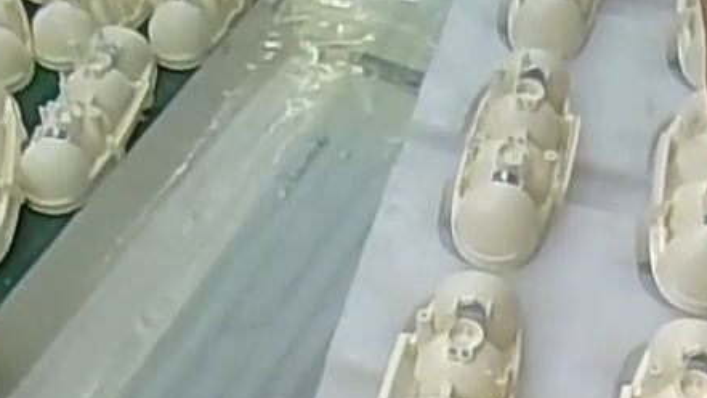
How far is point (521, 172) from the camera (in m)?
0.245
